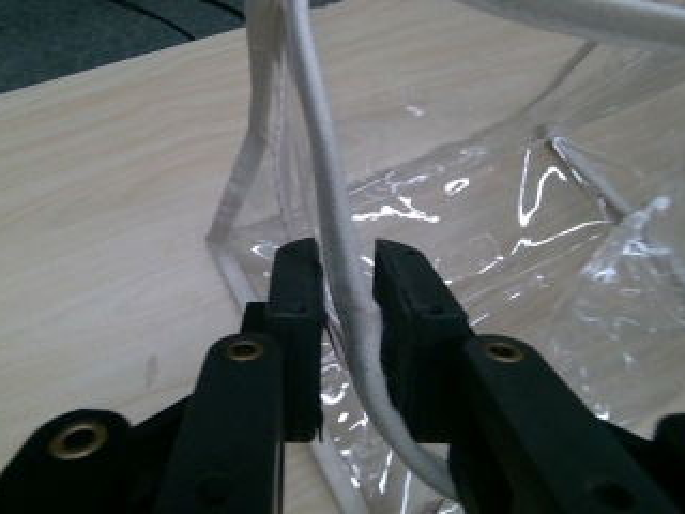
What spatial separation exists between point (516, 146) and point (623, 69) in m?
0.120

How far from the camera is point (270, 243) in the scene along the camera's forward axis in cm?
28.2

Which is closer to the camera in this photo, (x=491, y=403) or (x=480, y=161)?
(x=491, y=403)

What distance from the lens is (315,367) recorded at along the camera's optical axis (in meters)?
0.079

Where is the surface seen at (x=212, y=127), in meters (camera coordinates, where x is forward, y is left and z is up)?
(0.311, 0.089, 0.088)

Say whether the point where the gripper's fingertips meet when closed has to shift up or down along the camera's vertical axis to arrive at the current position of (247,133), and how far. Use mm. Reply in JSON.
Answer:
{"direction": "up", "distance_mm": 88}

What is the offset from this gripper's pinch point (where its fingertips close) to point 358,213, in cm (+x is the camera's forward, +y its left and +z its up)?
(18.5, -0.9, 3.6)

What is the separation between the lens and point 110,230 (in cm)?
27.1

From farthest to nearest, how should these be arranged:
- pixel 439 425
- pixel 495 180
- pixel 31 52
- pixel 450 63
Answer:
pixel 31 52
pixel 450 63
pixel 495 180
pixel 439 425

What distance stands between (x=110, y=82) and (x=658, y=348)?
0.393 m

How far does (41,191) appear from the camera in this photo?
0.275 metres

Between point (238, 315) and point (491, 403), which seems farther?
point (238, 315)

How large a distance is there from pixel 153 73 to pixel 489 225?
0.256m

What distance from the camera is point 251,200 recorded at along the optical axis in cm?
29.2

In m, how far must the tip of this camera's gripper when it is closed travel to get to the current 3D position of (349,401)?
0.154

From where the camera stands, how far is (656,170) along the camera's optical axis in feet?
1.115

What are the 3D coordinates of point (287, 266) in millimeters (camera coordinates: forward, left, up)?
(96, 11, -2)

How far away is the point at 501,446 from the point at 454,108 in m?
0.316

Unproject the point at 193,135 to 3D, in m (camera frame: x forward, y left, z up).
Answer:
(0.306, 0.101, 0.082)

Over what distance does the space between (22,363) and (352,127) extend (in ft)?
0.812

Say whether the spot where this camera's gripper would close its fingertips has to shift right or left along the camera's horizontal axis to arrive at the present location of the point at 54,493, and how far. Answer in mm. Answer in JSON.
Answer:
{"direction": "left", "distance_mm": 33}

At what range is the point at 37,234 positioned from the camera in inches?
10.40

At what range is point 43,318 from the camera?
0.805ft

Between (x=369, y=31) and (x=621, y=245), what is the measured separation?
23.8 cm

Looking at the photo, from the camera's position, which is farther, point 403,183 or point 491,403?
point 403,183

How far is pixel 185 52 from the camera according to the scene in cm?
33.5

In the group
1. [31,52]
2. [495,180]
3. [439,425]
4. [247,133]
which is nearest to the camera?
[439,425]
